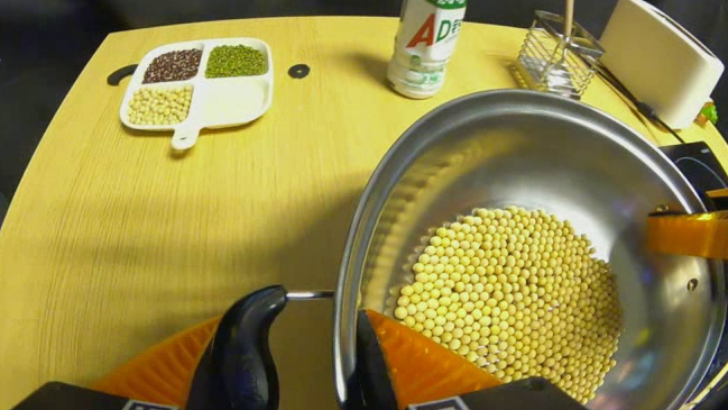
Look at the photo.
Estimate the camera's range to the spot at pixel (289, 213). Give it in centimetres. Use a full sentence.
The spot at pixel (289, 213) lies at roughly 28.1 cm from the camera.
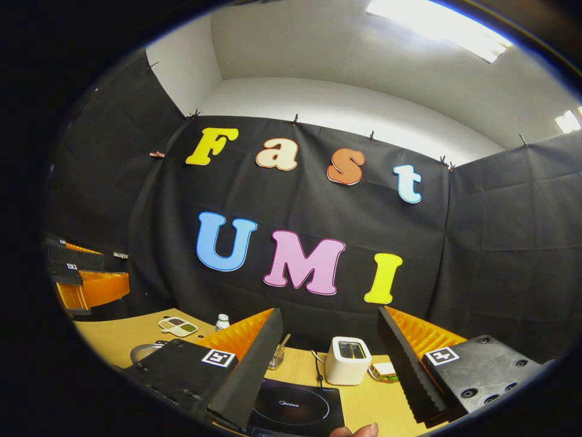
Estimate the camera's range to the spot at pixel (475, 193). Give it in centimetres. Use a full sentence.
The spot at pixel (475, 193) lies at roughly 79.9 cm from the camera.
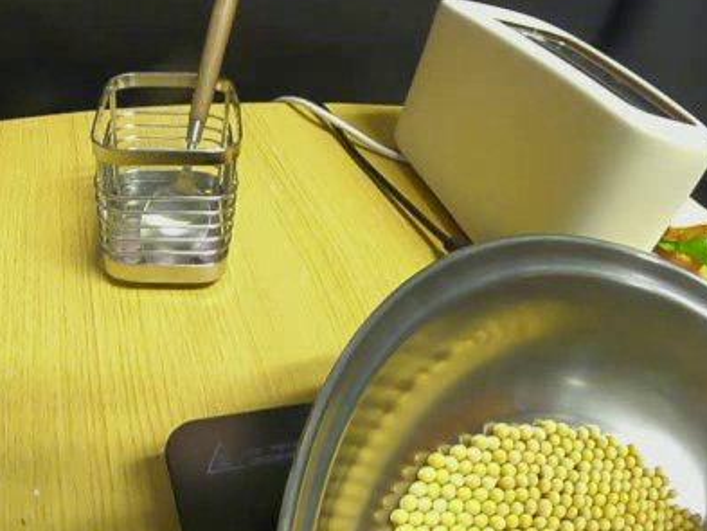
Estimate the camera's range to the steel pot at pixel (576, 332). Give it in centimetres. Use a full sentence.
The steel pot at pixel (576, 332) lies at roughly 24.3 cm from the camera.
